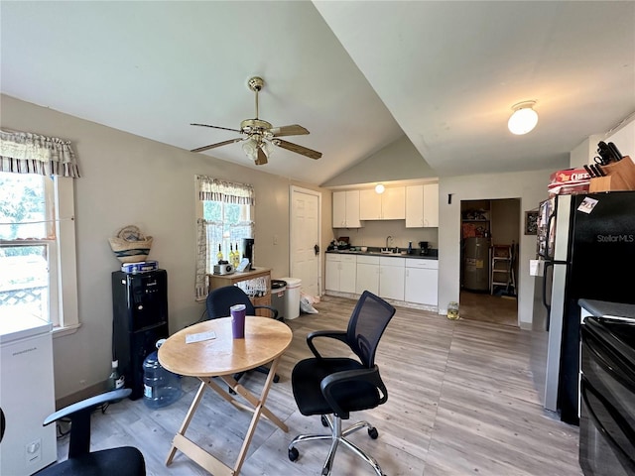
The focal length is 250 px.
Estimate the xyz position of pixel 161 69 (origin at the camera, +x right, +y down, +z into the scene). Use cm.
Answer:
(-119, -128, 194)

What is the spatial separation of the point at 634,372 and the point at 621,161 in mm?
1658

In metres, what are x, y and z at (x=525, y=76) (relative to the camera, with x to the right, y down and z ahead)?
(1.32, -1.02, 1.61)

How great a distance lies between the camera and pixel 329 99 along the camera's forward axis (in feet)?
9.23

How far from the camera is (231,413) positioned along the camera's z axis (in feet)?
6.68

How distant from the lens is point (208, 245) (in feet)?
10.7

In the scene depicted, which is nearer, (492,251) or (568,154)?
(568,154)

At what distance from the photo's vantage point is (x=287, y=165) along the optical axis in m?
4.04

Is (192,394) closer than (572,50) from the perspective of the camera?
No

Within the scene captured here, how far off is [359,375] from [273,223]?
325 centimetres

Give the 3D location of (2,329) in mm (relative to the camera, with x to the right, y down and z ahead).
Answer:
(-1785, 520, 1442)

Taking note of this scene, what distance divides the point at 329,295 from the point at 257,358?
4.27 m

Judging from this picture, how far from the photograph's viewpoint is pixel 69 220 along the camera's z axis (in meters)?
2.06

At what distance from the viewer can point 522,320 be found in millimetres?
3729

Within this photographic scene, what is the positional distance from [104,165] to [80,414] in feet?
6.73

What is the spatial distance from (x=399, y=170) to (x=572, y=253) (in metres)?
3.03

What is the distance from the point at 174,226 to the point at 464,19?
2.96 metres

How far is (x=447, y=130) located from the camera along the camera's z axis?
2.50 m

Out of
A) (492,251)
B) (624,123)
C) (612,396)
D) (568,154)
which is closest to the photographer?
(612,396)

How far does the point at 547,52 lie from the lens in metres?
1.39

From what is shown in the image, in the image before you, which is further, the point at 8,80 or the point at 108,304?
the point at 108,304

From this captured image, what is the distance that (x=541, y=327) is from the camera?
89.0 inches

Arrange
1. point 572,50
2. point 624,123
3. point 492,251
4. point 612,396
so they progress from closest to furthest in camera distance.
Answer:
1. point 612,396
2. point 572,50
3. point 624,123
4. point 492,251
